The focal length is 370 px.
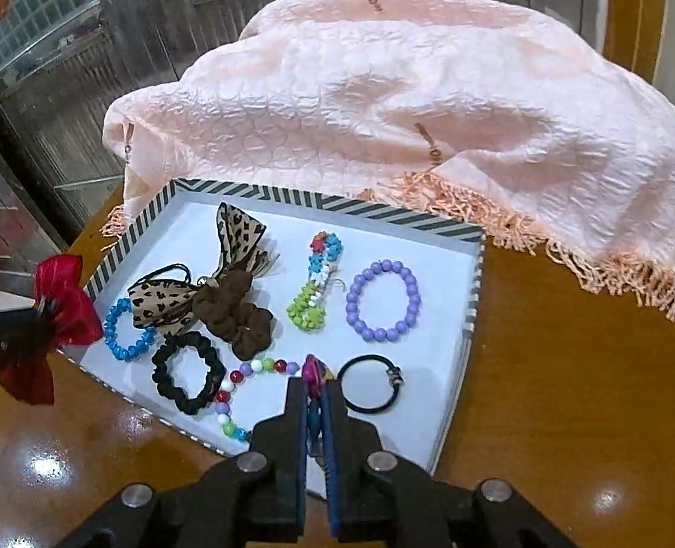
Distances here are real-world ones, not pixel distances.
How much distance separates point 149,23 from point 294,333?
0.71 metres

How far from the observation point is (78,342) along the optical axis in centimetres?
18.8

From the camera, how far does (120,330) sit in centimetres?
30.2

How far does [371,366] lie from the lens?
10.20 inches

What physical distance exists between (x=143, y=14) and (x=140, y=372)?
0.71 meters

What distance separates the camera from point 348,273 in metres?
0.31

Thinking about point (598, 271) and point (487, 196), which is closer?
point (598, 271)

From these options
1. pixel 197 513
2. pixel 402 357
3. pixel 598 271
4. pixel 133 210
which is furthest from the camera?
pixel 133 210

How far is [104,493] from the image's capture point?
0.684 feet

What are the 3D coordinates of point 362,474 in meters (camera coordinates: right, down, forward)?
(0.006, 0.046, 0.076)

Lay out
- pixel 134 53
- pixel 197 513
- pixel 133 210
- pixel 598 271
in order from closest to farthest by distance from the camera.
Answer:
1. pixel 197 513
2. pixel 598 271
3. pixel 133 210
4. pixel 134 53

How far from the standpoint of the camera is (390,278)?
1.000 feet

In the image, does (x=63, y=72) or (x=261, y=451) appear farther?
(x=63, y=72)

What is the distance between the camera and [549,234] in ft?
1.03

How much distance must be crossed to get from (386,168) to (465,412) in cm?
26.5

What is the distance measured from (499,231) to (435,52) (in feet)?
0.74

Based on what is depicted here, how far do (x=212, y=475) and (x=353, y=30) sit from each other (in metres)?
0.49

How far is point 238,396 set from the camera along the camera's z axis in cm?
25.4

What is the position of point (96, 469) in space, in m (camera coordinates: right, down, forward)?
(-0.195, 0.159, 0.222)

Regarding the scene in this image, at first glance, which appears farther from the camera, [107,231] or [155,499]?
[107,231]

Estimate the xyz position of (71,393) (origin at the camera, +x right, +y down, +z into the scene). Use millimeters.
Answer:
(-251, 111, 269)

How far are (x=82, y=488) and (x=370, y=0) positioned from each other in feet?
2.18

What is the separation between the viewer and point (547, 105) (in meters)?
0.26
